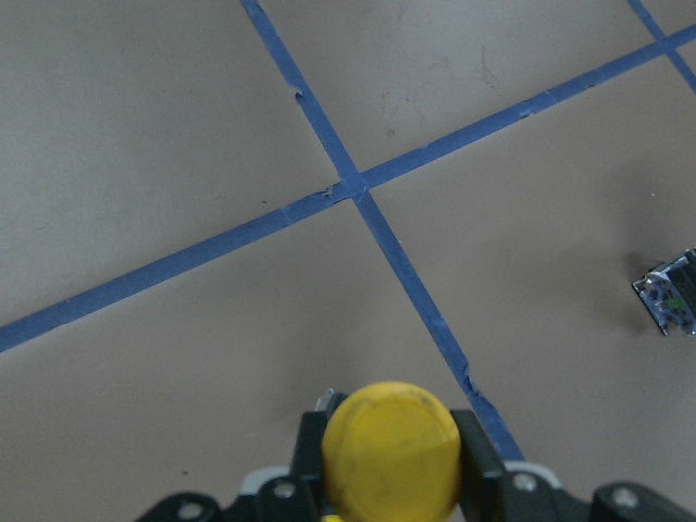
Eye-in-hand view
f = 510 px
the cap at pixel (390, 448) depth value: 13.2 cm
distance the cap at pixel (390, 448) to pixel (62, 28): 26.0 cm
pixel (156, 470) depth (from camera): 20.5 cm
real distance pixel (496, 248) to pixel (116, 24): 22.8 cm
